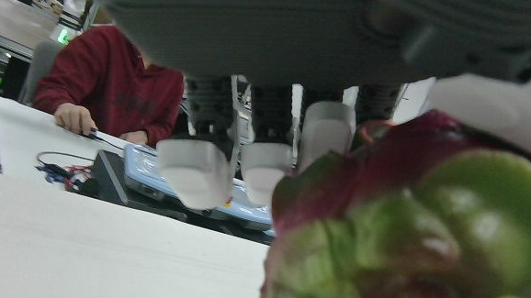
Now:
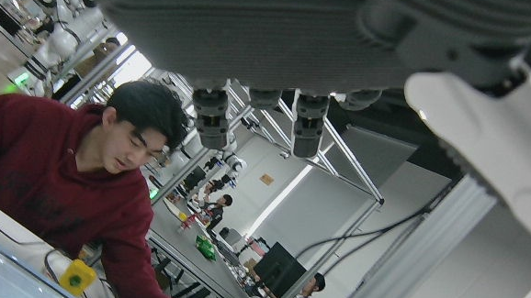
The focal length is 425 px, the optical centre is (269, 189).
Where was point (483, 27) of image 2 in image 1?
on the gripper
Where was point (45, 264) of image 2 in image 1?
hidden
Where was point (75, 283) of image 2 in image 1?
hidden
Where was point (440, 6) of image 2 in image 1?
on the gripper
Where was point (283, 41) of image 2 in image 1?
on the gripper
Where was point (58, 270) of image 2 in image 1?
hidden
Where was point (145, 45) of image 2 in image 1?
on the gripper
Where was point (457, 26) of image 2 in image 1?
on the gripper
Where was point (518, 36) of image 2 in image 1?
on the gripper
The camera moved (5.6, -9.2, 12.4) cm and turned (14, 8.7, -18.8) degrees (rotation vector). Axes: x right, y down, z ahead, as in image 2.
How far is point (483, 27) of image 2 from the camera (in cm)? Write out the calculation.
Same point in image 1: it moves with the camera, so can't triangulate
Depth by eye ≈ 7.1 cm
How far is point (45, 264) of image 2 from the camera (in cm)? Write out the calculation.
Same point in image 1: hidden, so can't triangulate
Depth by eye ≈ 103.5 cm
